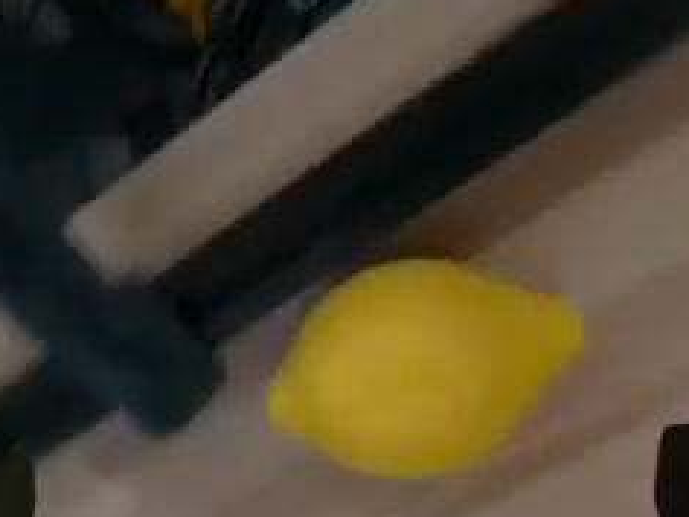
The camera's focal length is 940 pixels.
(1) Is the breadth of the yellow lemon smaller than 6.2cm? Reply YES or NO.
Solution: YES
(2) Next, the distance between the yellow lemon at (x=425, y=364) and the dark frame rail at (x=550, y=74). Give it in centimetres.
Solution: Around 5.8cm
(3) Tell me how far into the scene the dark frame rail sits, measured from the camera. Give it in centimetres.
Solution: Around 17.3cm
